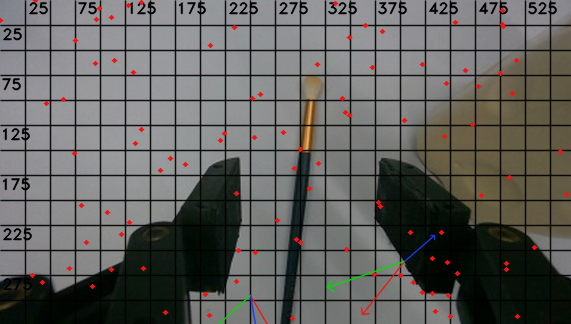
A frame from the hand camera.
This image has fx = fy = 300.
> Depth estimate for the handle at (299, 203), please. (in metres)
0.175 metres
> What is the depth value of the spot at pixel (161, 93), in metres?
0.189 metres
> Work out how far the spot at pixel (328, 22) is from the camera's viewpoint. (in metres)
0.205 metres
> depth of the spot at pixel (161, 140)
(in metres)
0.183 metres
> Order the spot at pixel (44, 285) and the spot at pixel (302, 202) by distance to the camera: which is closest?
The spot at pixel (44, 285)
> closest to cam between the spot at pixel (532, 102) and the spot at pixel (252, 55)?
The spot at pixel (532, 102)
